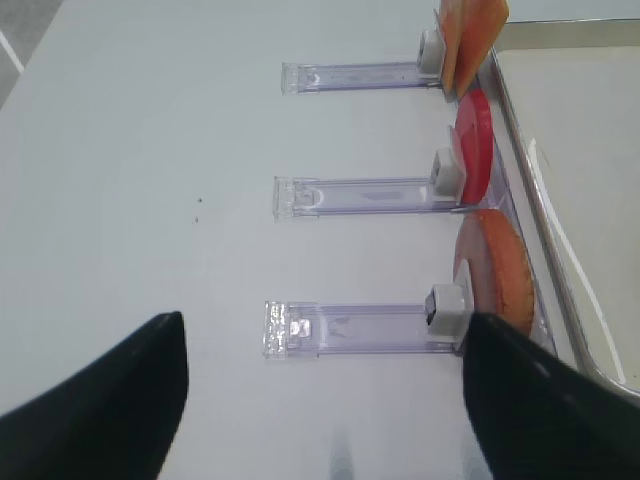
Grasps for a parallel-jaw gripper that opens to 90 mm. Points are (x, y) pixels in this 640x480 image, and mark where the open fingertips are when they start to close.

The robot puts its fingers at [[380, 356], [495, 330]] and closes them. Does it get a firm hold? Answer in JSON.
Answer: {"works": false, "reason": "finger_hits_object"}

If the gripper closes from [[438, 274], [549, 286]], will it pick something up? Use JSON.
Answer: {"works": true}

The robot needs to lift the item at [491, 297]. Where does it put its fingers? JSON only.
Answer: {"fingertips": [[434, 281], [550, 274]]}

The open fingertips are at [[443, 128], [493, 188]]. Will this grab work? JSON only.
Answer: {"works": false, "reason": "slips"}

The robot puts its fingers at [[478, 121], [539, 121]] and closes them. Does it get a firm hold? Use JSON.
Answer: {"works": false, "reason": "finger_hits_object"}

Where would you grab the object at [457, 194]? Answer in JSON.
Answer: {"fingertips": [[434, 145], [495, 144]]}

